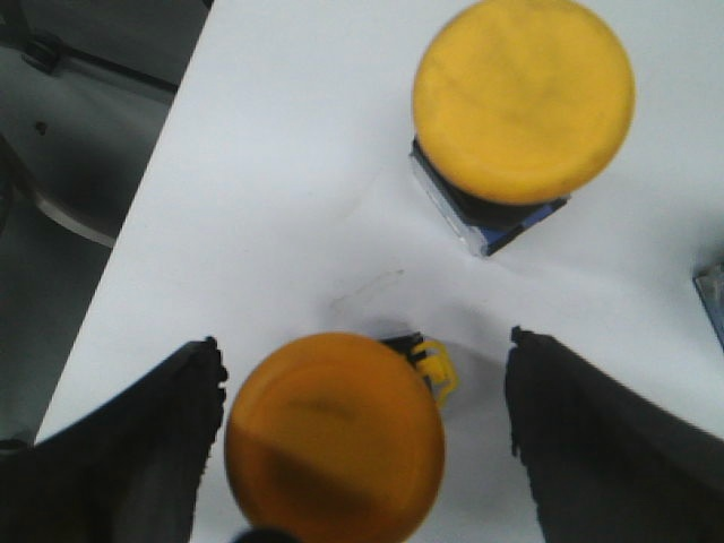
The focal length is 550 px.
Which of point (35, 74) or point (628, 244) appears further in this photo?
point (35, 74)

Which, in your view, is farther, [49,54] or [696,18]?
[49,54]

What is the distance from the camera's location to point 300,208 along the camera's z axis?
17.6 centimetres

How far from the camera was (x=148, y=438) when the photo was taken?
8.4 centimetres

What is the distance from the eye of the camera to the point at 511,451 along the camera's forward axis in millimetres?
161

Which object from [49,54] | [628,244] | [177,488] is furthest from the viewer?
[49,54]

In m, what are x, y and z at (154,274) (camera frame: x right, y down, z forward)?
(-0.067, 0.009, 0.178)

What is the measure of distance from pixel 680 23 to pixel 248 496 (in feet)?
0.584

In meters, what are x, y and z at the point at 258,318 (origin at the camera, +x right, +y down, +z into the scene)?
(-0.033, 0.023, 0.173)

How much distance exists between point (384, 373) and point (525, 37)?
0.209 ft

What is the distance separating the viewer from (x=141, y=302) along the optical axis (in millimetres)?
177

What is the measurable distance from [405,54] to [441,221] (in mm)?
55

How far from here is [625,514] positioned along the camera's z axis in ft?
0.252

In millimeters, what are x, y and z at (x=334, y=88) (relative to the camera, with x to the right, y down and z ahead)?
(-9, -51, 180)

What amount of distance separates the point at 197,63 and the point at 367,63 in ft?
0.186

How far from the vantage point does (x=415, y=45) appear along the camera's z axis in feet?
0.587

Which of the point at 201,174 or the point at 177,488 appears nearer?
the point at 177,488

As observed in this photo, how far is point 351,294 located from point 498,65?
91 millimetres

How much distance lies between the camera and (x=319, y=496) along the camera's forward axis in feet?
0.304

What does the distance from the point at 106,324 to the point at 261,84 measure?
92mm

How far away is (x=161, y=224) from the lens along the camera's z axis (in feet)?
0.590

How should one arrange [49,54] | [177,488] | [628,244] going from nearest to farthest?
[177,488]
[628,244]
[49,54]

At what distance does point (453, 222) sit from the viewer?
163 millimetres
